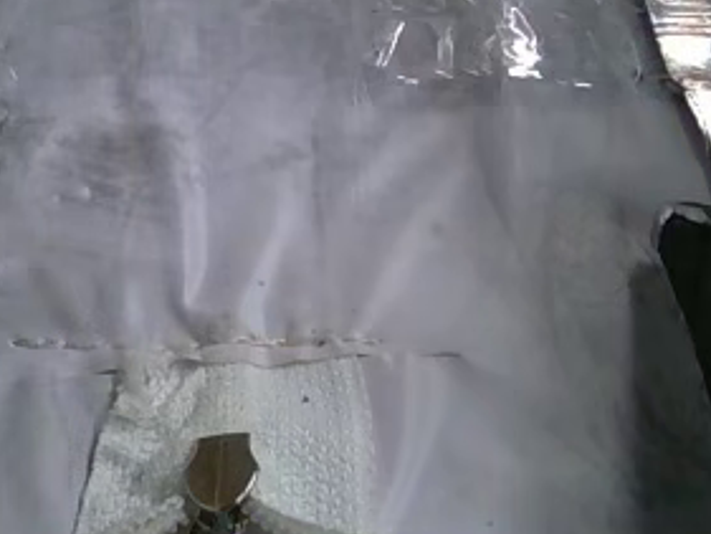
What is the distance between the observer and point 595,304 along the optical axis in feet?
0.34

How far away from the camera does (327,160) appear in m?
0.11

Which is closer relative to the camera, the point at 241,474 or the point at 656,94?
the point at 241,474

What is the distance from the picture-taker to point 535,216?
0.360 feet

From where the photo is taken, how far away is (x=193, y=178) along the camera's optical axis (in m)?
0.11

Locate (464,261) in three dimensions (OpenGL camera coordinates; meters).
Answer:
(0.011, 0.001, -0.106)

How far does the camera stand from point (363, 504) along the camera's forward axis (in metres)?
0.09

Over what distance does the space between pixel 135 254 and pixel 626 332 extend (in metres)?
0.05

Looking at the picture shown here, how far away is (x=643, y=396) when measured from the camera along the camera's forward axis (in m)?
0.10

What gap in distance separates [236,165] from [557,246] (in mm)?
36

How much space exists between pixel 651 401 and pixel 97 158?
0.210ft

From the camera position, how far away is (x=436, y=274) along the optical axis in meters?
0.10

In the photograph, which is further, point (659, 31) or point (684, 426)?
point (659, 31)

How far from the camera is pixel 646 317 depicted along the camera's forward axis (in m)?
0.10

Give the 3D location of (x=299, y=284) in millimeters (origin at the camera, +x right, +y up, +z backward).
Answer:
(-6, -2, -104)

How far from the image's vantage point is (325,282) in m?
0.10

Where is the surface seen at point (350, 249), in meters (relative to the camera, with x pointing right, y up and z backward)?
(-0.001, 0.002, -0.106)

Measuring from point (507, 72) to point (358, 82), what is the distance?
0.02 metres

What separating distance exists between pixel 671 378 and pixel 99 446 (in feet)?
0.18

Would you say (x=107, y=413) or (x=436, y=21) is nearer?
(x=107, y=413)

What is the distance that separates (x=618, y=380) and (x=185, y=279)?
43mm
